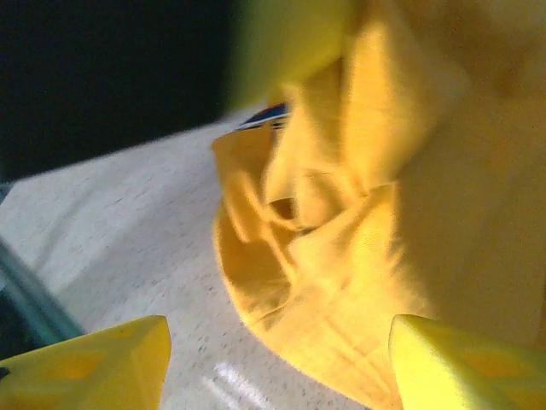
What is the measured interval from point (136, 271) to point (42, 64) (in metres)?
0.352

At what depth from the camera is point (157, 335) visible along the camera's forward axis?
0.086 m

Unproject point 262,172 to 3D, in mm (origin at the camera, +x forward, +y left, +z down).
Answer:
(267, 10, -29)

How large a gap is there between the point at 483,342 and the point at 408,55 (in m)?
0.064

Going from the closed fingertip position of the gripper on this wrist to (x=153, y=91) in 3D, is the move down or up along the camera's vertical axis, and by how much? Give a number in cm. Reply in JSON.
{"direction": "up", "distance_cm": 4.9}

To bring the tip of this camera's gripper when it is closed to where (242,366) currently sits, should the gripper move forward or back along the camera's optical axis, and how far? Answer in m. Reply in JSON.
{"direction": "forward", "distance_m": 0.191}

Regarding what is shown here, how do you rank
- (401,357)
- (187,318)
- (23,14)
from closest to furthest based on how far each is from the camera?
(23,14) < (401,357) < (187,318)

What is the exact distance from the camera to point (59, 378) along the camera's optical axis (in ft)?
0.200

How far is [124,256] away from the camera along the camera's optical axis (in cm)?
36.9

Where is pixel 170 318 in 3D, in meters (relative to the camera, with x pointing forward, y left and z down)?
(0.323, 0.101, 0.107)

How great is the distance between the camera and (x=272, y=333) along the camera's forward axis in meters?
0.234

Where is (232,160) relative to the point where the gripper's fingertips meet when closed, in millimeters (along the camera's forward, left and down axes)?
(180, 35, -74)

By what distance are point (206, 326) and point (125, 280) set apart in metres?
0.114

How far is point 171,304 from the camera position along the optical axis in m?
0.328

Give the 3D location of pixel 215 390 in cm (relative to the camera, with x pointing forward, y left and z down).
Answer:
(28.5, 5.1, 15.7)

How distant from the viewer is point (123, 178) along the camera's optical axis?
411mm

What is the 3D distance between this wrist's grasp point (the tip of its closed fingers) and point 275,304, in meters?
0.150

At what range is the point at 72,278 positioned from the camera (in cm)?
38.6

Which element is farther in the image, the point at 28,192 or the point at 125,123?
the point at 28,192

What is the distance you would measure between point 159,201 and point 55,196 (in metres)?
0.179

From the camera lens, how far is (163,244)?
356 millimetres

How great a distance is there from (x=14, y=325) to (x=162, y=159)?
0.839ft

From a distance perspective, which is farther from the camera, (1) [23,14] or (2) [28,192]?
(2) [28,192]

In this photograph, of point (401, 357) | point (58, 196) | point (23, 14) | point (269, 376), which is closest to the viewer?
point (23, 14)

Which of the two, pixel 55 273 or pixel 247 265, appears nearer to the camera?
pixel 247 265

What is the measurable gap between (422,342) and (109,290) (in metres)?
0.362

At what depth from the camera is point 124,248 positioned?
0.373 meters
